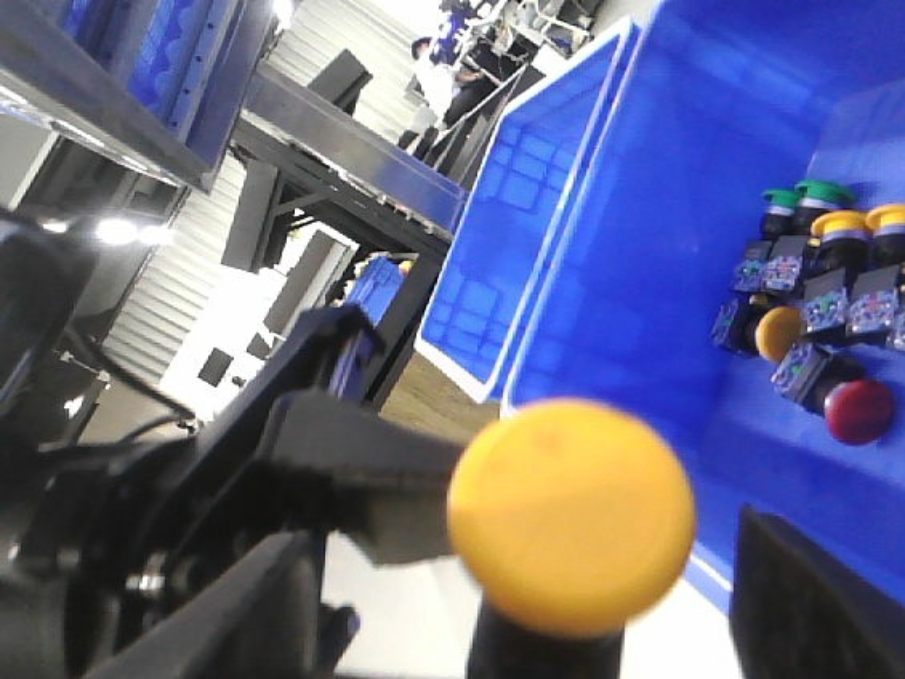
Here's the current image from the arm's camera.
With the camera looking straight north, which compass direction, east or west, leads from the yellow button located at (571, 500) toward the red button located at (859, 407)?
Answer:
east
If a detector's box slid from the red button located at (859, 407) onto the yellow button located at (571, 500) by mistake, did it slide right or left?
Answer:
left
